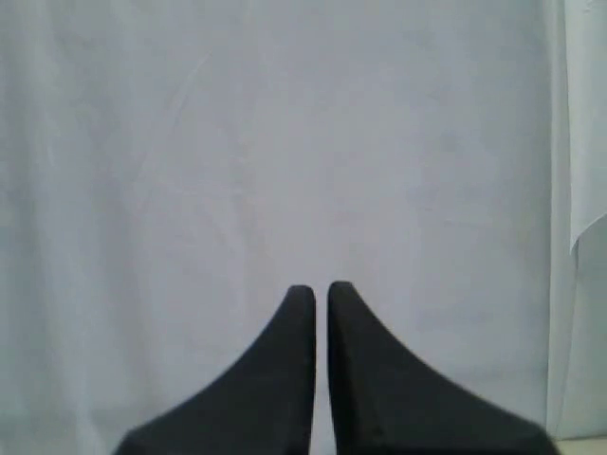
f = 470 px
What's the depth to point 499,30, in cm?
70.9 centimetres
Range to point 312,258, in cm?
72.2 centimetres
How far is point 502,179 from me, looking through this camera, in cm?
70.9 centimetres
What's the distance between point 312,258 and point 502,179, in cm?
31.0 centimetres
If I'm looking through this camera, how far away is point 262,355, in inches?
3.2 inches
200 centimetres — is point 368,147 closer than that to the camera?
yes
